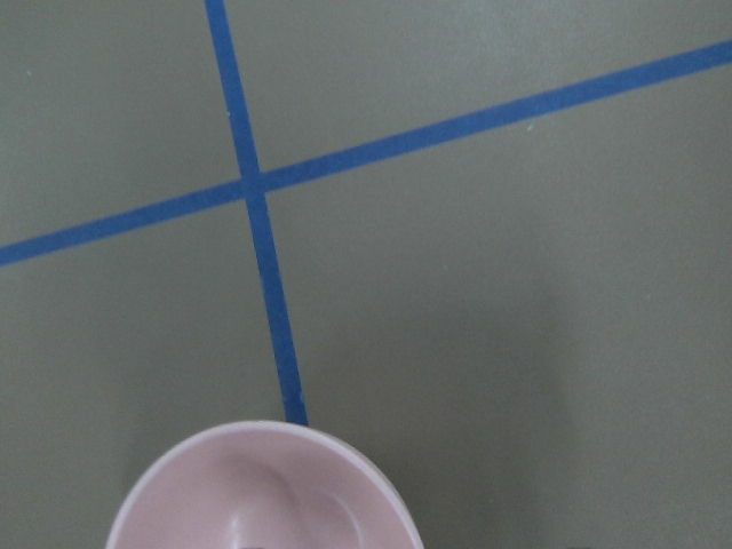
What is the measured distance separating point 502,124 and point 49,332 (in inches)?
10.24

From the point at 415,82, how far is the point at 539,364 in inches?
5.82

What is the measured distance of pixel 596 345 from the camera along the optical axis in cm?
23.8

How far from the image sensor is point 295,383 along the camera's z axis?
26.0 centimetres

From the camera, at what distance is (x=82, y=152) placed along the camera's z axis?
0.29 metres

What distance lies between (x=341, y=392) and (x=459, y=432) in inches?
2.31

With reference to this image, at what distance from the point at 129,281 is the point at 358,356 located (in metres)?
0.13

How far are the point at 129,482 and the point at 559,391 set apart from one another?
0.22 metres

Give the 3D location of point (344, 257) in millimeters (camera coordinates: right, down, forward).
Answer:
(-11, -7, 262)

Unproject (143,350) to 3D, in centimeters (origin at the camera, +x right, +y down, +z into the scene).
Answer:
(-11.6, 4.1, 27.5)

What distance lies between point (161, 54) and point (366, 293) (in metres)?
0.17

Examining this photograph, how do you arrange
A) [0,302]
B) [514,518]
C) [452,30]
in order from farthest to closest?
[0,302] > [452,30] > [514,518]

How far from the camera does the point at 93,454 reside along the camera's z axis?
0.28m

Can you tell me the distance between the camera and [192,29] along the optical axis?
0.28m

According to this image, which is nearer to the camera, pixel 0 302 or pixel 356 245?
pixel 356 245

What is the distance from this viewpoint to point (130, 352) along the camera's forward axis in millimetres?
276

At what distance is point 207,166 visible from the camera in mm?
277

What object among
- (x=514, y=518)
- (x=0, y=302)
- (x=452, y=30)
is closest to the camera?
(x=514, y=518)

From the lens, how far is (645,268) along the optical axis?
9.33 inches

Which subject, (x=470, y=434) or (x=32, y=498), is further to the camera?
(x=32, y=498)

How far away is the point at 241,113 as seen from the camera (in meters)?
0.28

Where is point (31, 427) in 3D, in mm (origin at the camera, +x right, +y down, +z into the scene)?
(-179, 83, 282)

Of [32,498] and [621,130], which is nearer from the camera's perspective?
[621,130]
